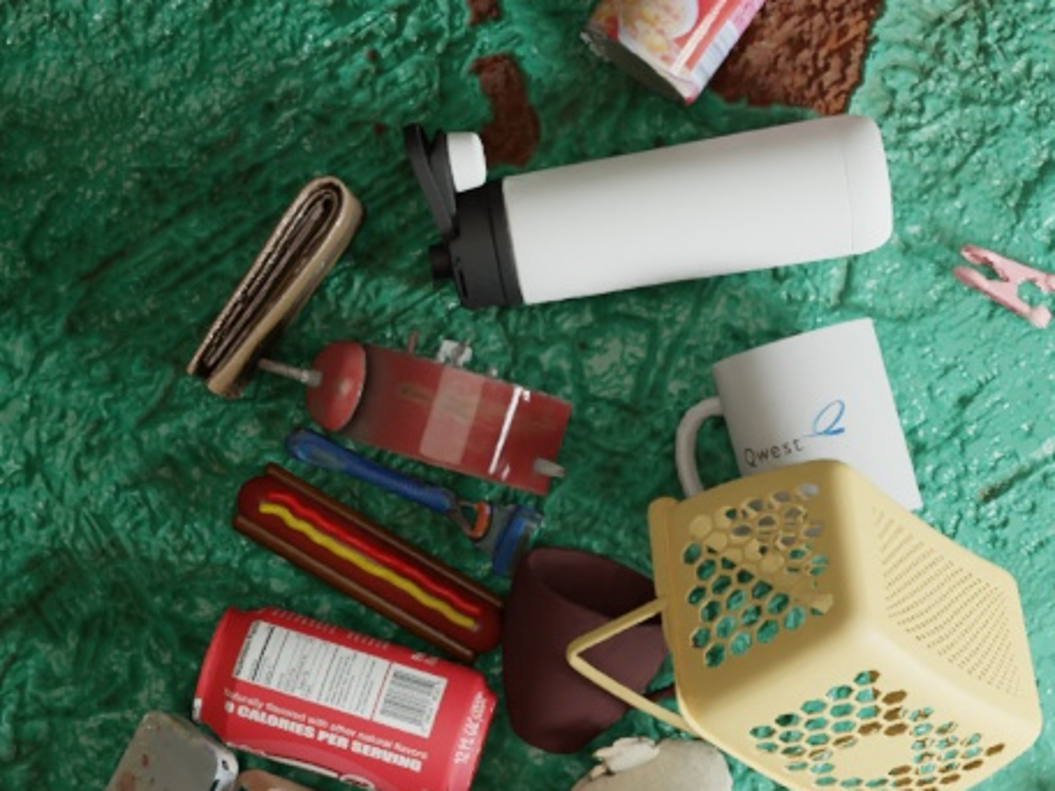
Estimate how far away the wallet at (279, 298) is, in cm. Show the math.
Edges: (346, 187), (203, 383)
True size across the line of sight ≈ 12.0 cm
Size in pixels = √((346 - 203)² + (383 - 187)²) = 243 px
Focal length ≈ 2120 px
Distance = focal length × true size / size in pixels = 2120 × 12.0 / 243 = 104.7 cm
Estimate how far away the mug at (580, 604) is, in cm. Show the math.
Edges: (573, 548), (573, 753)
True size across the line of sight ≈ 10.5 cm
Size in pixels = 753 - 548 = 205 px
Distance = focal length × true size / size in pixels = 2120 × 10.5 / 205 = 108.6 cm
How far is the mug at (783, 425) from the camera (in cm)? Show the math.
Edges: (674, 447), (908, 447)
True size across the line of sight ≈ 11.8 cm
Size in pixels = 908 - 674 = 234 px
Distance = focal length × true size / size in pixels = 2120 × 11.8 / 234 = 106.9 cm
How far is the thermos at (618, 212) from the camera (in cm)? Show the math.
Edges: (436, 218), (893, 206)
True size across the line of sight ≈ 22.8 cm
Size in pixels = √((893 - 436)² + (218 - 206)²) = 457 px
Distance = focal length × true size / size in pixels = 2120 × 22.8 / 457 = 105.8 cm
